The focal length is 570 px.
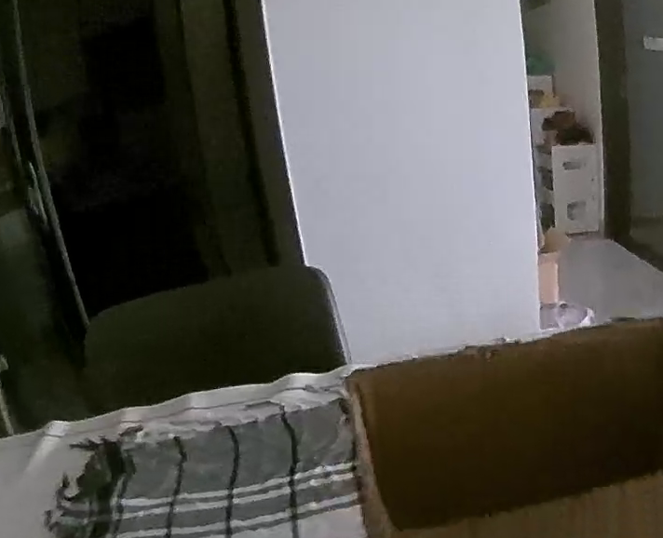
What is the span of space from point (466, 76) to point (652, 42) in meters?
2.01

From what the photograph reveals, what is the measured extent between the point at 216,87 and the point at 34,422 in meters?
1.19

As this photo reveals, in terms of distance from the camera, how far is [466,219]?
140.3cm

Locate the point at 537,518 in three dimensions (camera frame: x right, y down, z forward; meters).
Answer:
(0.081, 0.097, 0.200)

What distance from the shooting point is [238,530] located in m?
0.44

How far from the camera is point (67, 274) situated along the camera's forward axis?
1543 mm

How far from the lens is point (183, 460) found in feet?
1.82

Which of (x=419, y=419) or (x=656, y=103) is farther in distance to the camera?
(x=656, y=103)

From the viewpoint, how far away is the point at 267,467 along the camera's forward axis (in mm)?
513

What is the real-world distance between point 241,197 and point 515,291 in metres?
0.77

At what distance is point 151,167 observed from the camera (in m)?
1.54

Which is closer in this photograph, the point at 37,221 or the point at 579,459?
the point at 579,459

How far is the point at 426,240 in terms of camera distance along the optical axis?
1.42m

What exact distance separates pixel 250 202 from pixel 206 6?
55.8cm

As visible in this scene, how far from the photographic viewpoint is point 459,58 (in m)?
1.28

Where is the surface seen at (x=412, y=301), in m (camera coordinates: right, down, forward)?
(0.208, 0.082, 1.462)

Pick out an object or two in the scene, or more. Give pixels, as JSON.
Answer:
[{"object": "cardboard box", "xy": [579, 495]}]
